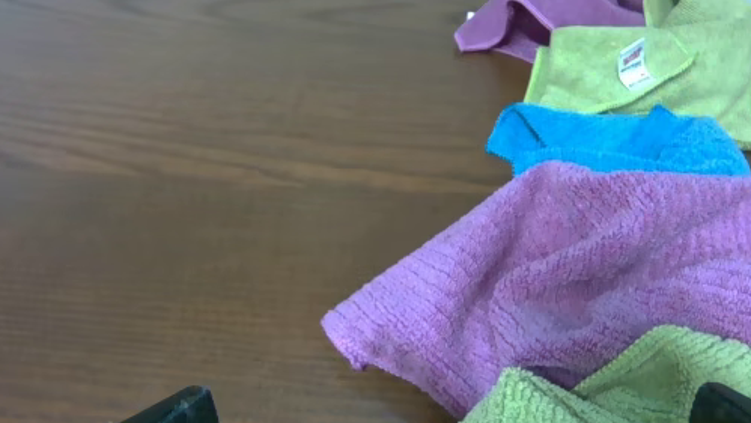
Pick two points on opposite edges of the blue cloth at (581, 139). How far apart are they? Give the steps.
Physical size ≈ 15.6 cm
Opposite edges: (489, 139), (732, 139)
Size in the image = 732 − 489 = 243 px
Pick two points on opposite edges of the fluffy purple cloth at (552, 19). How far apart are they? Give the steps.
Physical size ≈ 14.8 cm
Opposite edges: (471, 19), (643, 19)
Size in the image = 643 − 471 = 172 px
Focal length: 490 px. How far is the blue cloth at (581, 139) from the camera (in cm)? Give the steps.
Distance from the camera = focal length × physical size / size in the image = 490 × 15.6 / 243 = 31.5 cm
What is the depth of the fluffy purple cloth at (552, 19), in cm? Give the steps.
Distance from the camera = focal length × physical size / size in the image = 490 × 14.8 / 172 = 42.2 cm
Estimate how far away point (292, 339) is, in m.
0.24
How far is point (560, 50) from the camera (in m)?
0.38
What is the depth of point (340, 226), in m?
0.29
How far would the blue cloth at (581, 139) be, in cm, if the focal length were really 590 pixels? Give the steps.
Distance from the camera = focal length × physical size / size in the image = 590 × 15.6 / 243 = 37.9 cm
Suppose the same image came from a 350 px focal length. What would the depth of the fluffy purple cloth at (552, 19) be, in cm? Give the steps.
Distance from the camera = focal length × physical size / size in the image = 350 × 14.8 / 172 = 30.1 cm
